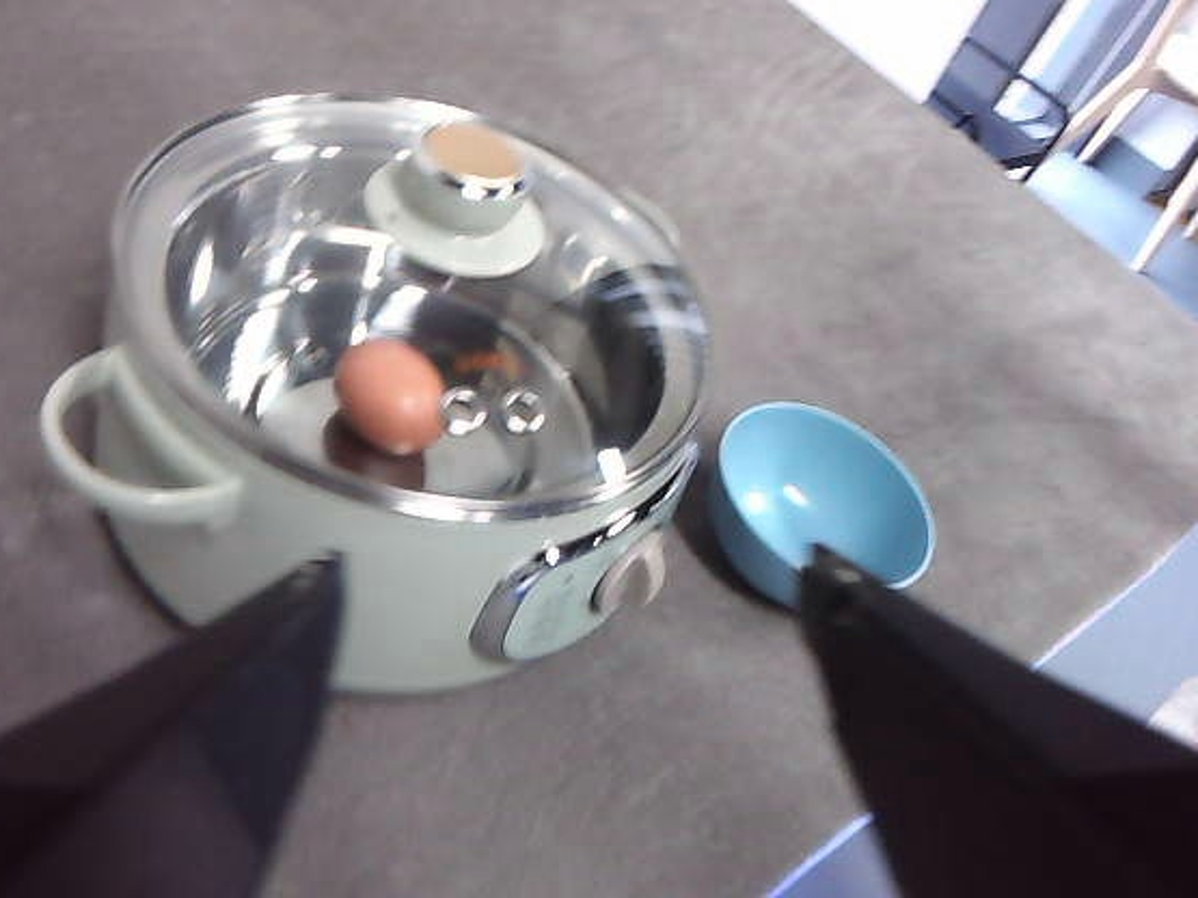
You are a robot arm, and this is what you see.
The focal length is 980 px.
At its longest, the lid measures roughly 9.4 in.
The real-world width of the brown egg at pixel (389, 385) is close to 1.7 in.
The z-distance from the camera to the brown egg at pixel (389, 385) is 16.5 in.
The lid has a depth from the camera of 17.3 in.
